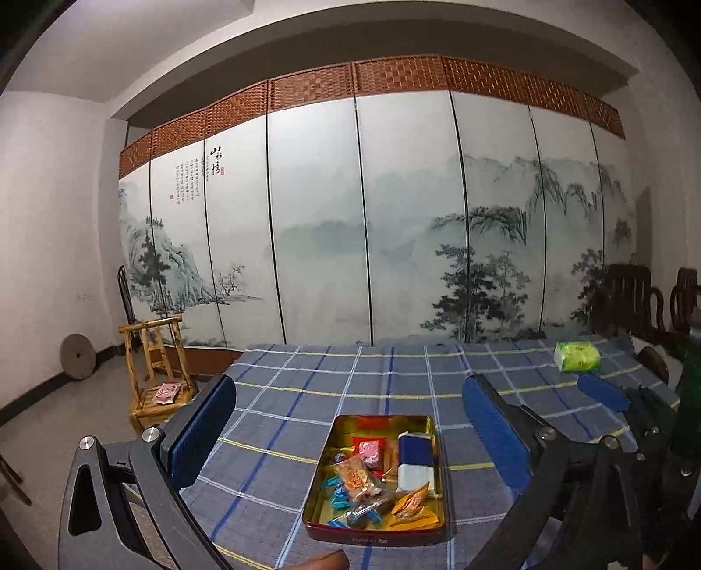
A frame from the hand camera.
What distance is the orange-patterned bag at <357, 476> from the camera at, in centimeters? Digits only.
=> 31.4
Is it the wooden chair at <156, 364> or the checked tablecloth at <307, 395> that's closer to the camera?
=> checked tablecloth
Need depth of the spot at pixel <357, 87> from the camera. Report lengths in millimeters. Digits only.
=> 1107
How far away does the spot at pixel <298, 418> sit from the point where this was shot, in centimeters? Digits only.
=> 52.5
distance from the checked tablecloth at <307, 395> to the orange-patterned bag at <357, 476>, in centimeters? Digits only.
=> 31.7
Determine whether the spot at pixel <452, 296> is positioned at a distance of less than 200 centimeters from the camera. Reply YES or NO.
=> YES
